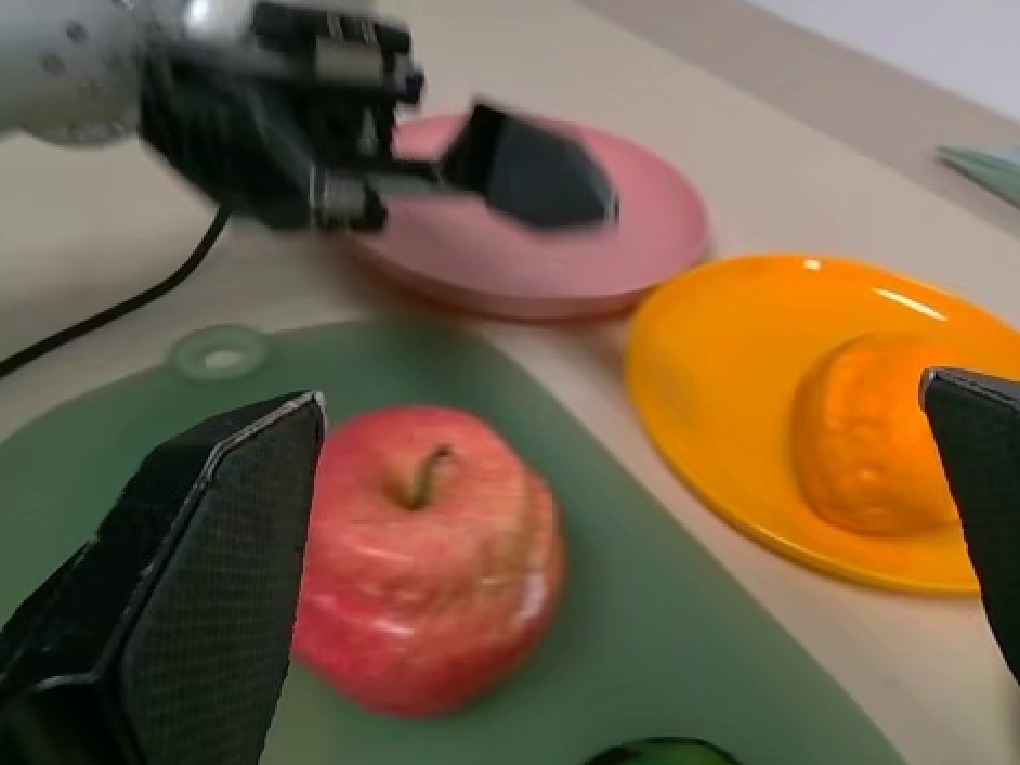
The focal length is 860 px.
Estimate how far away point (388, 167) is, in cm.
25.5
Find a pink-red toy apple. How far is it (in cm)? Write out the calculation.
Position in the image: (434, 571)
Edge pixels: (414, 715), (456, 410)
Size in pixels = sqrt((456 - 414)^2 + (715 - 410)^2) = 308 px
Actual size ≈ 7.9 cm
Depth = focal length * actual size / size in pixels = 860 * 7.9 / 308 = 22.1 cm
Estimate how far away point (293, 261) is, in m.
0.399
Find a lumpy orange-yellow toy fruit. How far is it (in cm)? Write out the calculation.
Position in the image: (867, 462)
Edge pixels: (866, 531), (893, 336)
Size in pixels = sqrt((893 - 866)^2 + (531 - 336)^2) = 197 px
Actual size ≈ 7.0 cm
Depth = focal length * actual size / size in pixels = 860 * 7.0 / 197 = 30.6 cm
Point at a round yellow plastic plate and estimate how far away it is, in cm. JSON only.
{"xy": [728, 336], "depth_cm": 38.5}
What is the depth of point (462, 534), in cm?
20.8
